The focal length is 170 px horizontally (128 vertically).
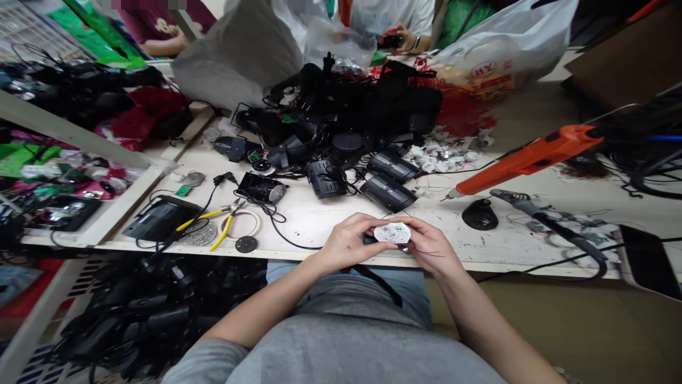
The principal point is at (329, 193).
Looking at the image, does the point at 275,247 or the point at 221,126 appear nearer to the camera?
the point at 275,247

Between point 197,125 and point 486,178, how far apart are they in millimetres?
785

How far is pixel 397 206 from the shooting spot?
0.343 meters

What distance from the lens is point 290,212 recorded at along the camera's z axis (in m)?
0.401

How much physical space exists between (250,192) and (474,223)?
1.787 ft

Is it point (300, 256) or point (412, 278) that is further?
point (412, 278)

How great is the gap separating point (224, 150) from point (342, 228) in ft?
1.397

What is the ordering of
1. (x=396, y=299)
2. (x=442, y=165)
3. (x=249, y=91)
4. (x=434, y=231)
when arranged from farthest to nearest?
(x=249, y=91) → (x=442, y=165) → (x=396, y=299) → (x=434, y=231)

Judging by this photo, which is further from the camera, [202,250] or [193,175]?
[193,175]

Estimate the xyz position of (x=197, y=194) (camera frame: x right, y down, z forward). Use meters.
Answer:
(-0.352, 0.002, 0.441)

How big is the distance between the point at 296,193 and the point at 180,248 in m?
0.302

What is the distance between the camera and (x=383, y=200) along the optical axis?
354 mm

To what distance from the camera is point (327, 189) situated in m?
0.353

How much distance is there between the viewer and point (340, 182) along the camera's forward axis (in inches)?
14.20

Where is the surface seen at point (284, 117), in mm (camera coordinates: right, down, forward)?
(-100, -225, 372)

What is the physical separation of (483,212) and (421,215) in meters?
0.136

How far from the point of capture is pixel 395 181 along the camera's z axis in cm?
37.8

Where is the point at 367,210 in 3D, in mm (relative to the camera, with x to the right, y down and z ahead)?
(92, 55, 403)

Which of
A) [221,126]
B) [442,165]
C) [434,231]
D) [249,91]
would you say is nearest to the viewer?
[434,231]

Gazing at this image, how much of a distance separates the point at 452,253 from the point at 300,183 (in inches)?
14.32

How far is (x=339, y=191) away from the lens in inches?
14.58

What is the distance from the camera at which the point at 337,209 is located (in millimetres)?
404

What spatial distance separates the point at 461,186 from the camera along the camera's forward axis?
291mm
